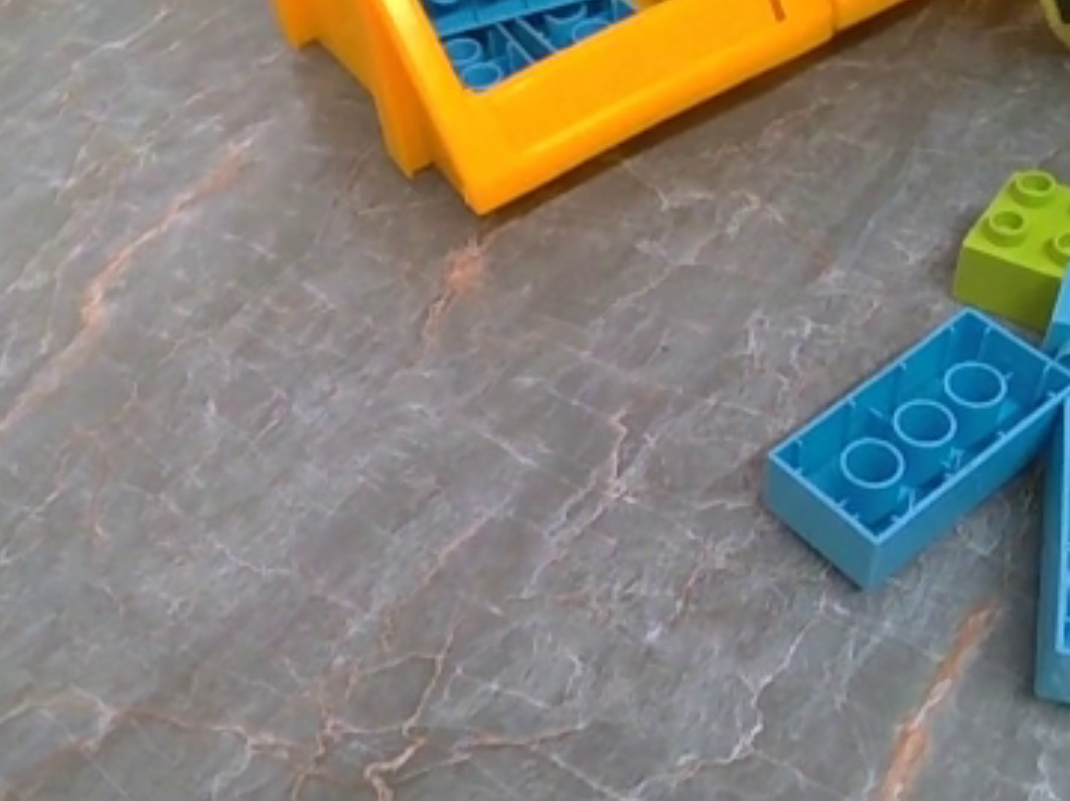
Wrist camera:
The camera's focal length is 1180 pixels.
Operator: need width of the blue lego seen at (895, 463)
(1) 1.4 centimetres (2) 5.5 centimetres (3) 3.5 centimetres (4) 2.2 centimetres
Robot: 3
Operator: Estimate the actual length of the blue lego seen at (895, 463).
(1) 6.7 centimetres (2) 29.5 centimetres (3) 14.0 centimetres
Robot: 1
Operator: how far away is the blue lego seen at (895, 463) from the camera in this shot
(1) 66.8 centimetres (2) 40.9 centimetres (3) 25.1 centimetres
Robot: 3
